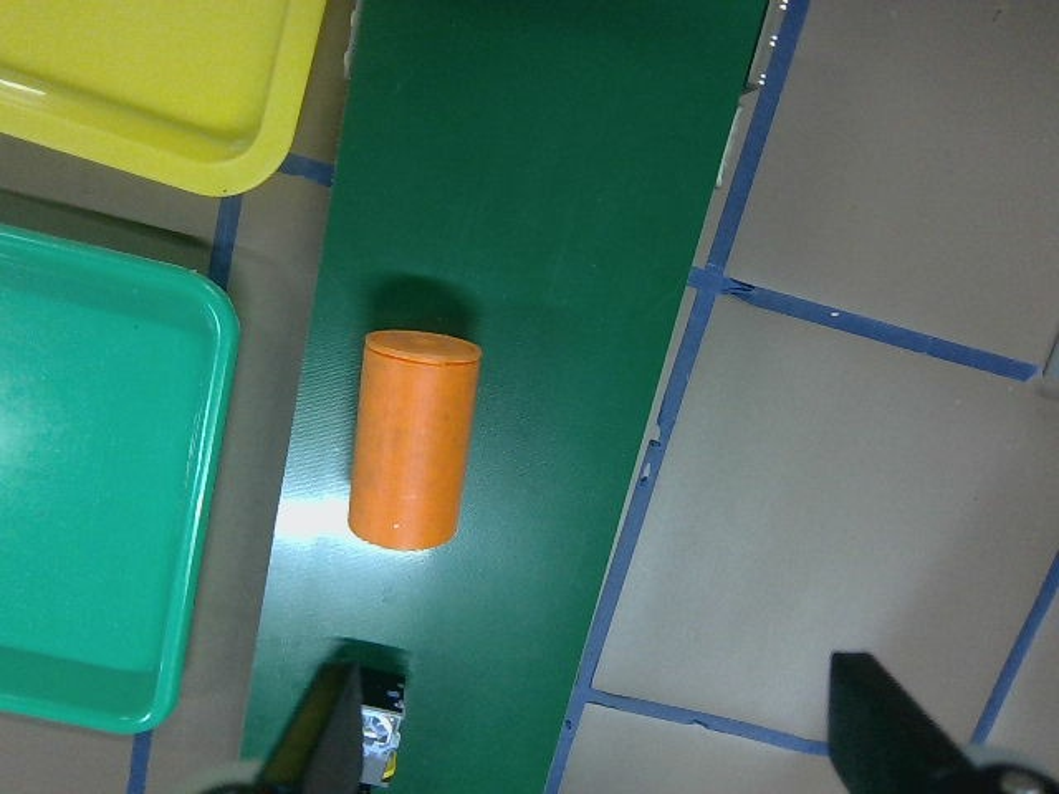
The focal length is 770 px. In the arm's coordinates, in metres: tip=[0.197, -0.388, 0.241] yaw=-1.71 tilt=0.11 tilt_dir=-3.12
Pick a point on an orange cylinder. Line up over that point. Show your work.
Orange cylinder: pixel (417, 376)
Going straight down, the gripper lands at: (554, 452)
Error right in the picture ≈ -0.053 m
Error up in the picture ≈ 0.041 m
Picture right, in the arm's axes = (cos(yaw), sin(yaw)) = (cos(-1.71), sin(-1.71)) = (-0.139, -0.990)
Picture up, in the arm's axes = (-sin(yaw), cos(yaw)) = (0.990, -0.139)
Move = error right × picture right + error up × picture up = -0.053 × (-0.139, -0.990) + 0.041 × (0.990, -0.139) = (0.048, 0.047) m
New position = tip + move = (0.197, -0.388) + (0.048, 0.047) = (0.245, -0.341) m
Distance to move = √(0.048² + 0.047²) = 0.067 m
Lined up before moving (within 0.02 m)? 0.067 ≥ 0.02, so no
